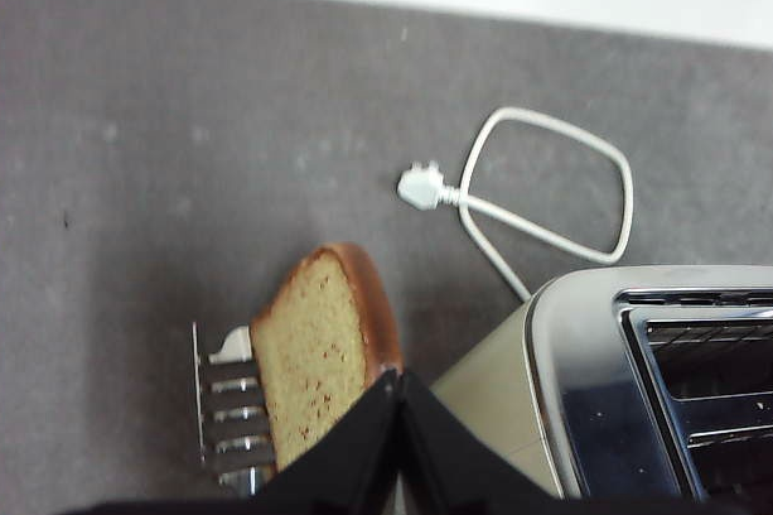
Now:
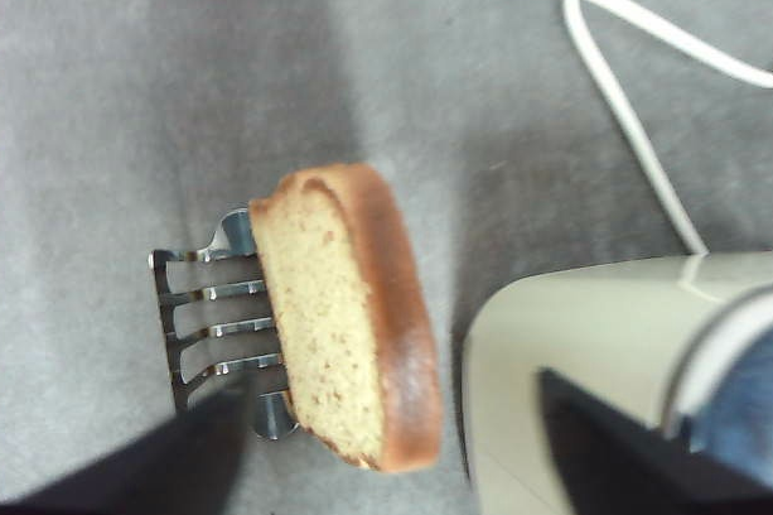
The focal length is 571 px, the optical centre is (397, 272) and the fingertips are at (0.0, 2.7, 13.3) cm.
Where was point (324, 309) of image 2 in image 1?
[319, 340]
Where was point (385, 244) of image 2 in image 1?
[369, 280]
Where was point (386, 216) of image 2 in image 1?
[368, 268]
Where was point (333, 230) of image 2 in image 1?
[330, 273]
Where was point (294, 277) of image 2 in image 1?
[291, 341]
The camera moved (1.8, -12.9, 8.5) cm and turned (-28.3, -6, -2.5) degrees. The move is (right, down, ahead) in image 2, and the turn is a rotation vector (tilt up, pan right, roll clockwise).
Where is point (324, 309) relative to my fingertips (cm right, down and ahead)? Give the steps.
Same point in image 1: (319, 340)
Lens distortion: small
Without the rotation = (319, 340) rotated by (28.3, 6, 2.5) degrees = (381, 45)
Shift in y = 45 - 309 = -264 px
Pixels from centre = 45 - 272 = -227 px
Depth = (focal length * move down - pixels from centre * move ahead) / shift = (571 * (-12.9) - (-227) * 8.5) / (-264) = (-7365.9 - (-1929.5)) / (-264) = -5436.4 / (-264) = 20.6 cm
Right of the camera = (x - centre x) * depth / focal length = (324 - 397) * 20.6 / 571 = -2.6 cm
Down from the camera = (y - centre y) * depth / focal length = (309 - 272) * 20.6 / 571 = 1.3 cm
From the fingertips = (right, down, depth) - fingertips = (-2.6, 1.3, 20.6) - (0.0, 2.7, 13.3) = (-2.6, -1.4, 7.3) cm
Between the fingers? no
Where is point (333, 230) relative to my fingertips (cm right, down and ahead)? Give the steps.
Same point in image 1: (330, 273)
Lens distortion: small
Without the rotation = (330, 273) rotated by (28.3, 6, 2.5) degrees = (393, -35)
Shift in y = -35 - 230 = -265 px
Pixels from centre = -35 - 272 = -307 px
Depth = (focal length * move down - pixels from centre * move ahead) / shift = (571 * (-12.9) - (-307) * 8.5) / (-265) = (-7365.9 - (-2609.5)) / (-265) = -4756.4 / (-265) = 17.9 cm
Right of the camera = (x - centre x) * depth / focal length = (333 - 397) * 17.9 / 571 = -2.0 cm
Down from the camera = (y - centre y) * depth / focal length = (230 - 272) * 17.9 / 571 = -1.3 cm
From the fingertips = (right, down, depth) - fingertips = (-2.0, -1.3, 17.9) - (0.0, 2.7, 13.3) = (-2.0, -4.0, 4.6) cm
Between the fingers? no
